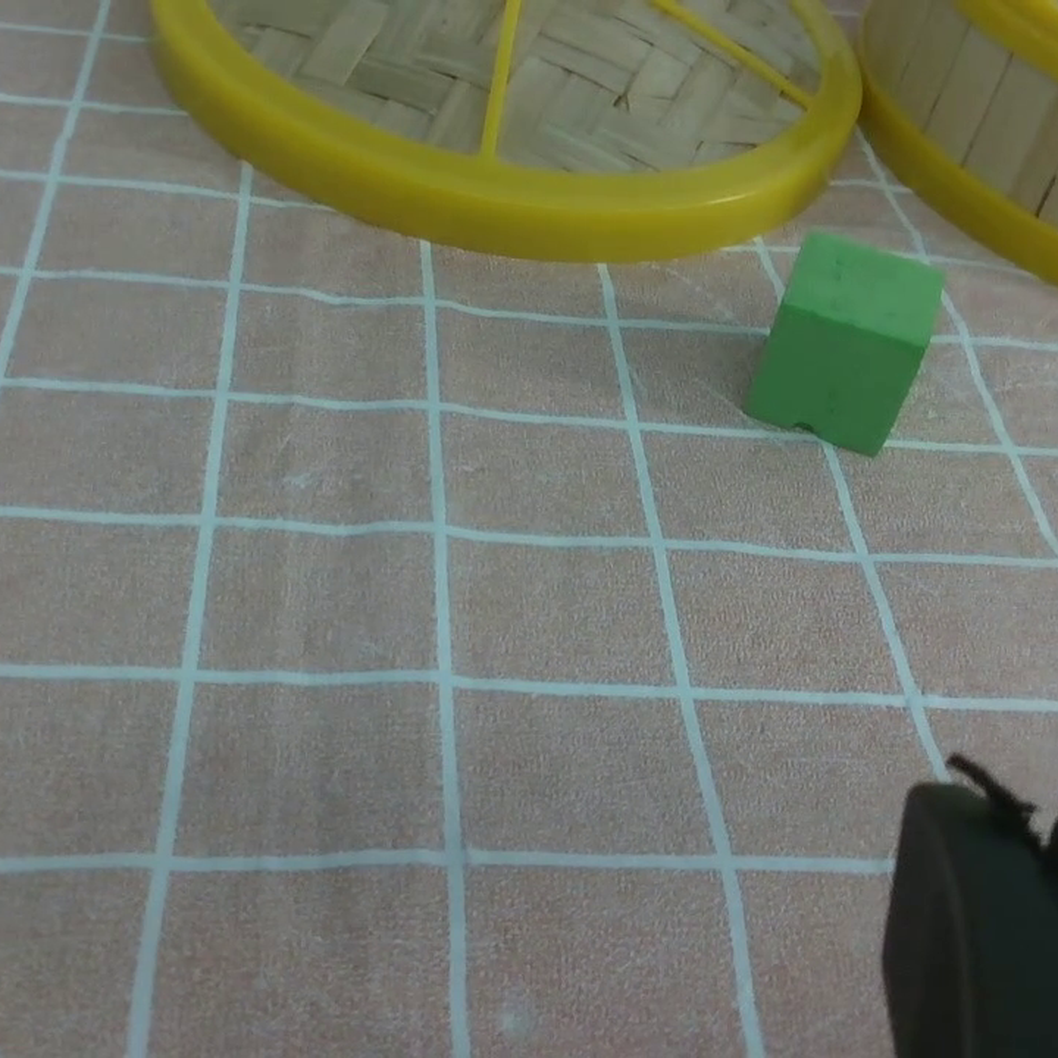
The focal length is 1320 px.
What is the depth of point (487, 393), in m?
0.303
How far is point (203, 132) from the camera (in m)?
0.357
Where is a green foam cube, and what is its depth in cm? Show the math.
Location: (854, 325)
Edge pixels: (815, 433), (880, 250)
Apparent size = √((880 - 815)² + (433 - 250)²) = 194 px
Physical size ≈ 4.4 cm
Distance = focal length · physical size / apparent size = 1320 · 4.4 / 194 = 29.9 cm
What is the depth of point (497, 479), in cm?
28.4
